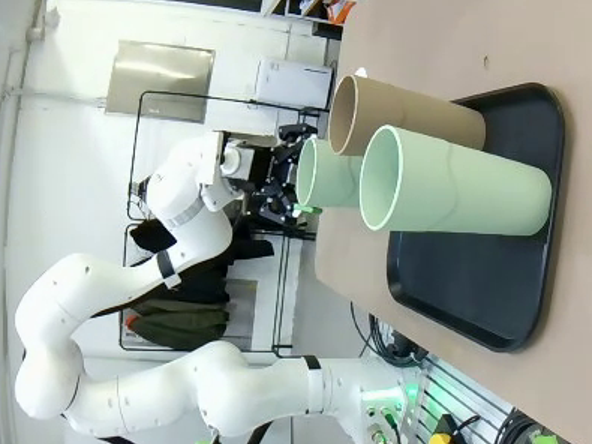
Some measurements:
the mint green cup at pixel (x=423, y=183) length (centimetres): 17
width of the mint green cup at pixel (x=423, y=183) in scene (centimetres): 7
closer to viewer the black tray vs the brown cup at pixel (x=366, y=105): brown cup
